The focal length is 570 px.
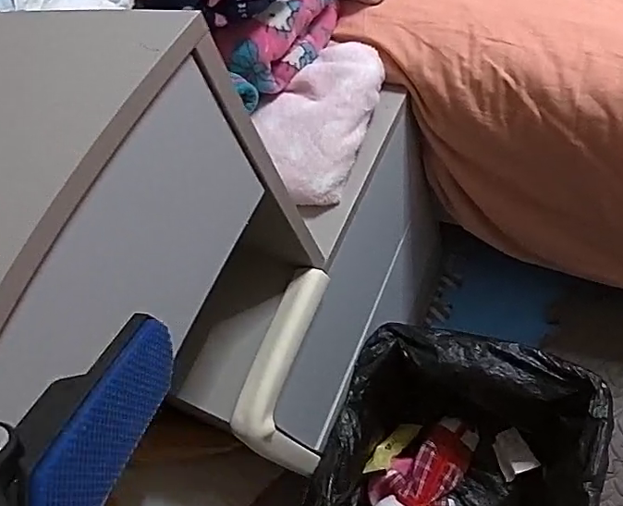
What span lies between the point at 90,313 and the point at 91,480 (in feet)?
0.869

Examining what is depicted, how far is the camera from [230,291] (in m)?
0.612

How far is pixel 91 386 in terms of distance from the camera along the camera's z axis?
0.093m

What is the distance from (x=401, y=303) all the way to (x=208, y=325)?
36.4cm

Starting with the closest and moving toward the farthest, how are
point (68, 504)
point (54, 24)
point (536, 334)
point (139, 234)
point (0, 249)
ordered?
point (68, 504)
point (0, 249)
point (139, 234)
point (54, 24)
point (536, 334)

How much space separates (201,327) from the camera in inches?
23.70

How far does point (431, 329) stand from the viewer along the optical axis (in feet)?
2.398

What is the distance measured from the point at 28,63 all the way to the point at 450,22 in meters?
0.522

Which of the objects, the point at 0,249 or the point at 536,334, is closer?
the point at 0,249

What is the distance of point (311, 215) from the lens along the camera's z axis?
0.637m

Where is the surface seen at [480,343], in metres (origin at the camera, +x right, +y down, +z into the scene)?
(0.210, 0.120, 0.697)

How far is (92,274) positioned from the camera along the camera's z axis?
1.069 feet

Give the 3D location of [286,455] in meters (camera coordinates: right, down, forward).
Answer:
(-0.034, 0.225, 0.604)

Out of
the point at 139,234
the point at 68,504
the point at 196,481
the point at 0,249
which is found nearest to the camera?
the point at 68,504

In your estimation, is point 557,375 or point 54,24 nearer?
point 54,24

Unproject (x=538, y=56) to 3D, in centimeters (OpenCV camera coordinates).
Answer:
(27.5, -23.6, 62.3)

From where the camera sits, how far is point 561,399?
2.134 ft

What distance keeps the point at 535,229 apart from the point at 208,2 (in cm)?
54.9

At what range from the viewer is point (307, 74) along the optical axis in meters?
0.666

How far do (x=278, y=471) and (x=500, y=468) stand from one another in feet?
1.142

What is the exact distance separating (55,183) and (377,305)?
550 mm

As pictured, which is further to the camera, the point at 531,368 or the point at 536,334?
the point at 536,334

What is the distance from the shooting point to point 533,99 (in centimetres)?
62.9
